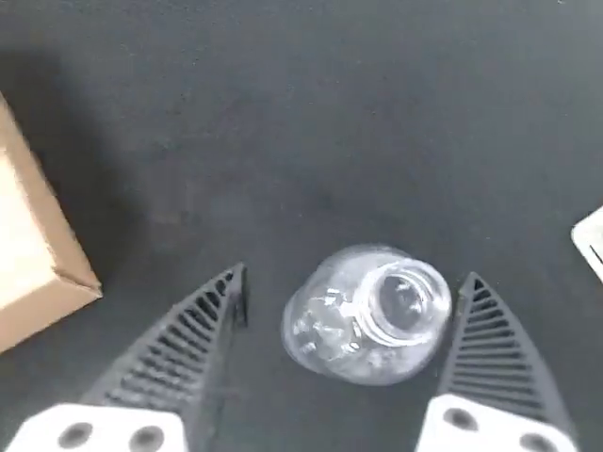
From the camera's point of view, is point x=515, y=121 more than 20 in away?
No
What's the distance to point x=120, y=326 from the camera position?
Roughly 7.7 in
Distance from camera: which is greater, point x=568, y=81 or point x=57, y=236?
Point x=568, y=81
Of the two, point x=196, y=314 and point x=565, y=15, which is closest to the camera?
Point x=196, y=314
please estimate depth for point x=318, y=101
Roughly 8.9 in
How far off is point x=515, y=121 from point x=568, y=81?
Roughly 1.7 in
